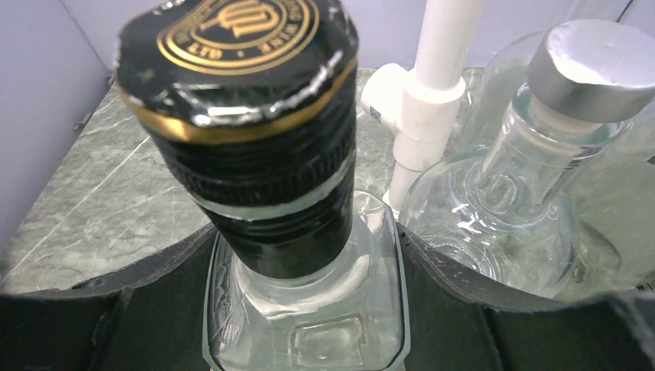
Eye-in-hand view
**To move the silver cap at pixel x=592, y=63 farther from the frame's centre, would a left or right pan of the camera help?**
Left.

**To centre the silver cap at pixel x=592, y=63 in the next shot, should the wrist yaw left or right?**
Right.

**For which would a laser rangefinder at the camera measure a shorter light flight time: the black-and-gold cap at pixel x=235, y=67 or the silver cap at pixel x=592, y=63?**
The black-and-gold cap.

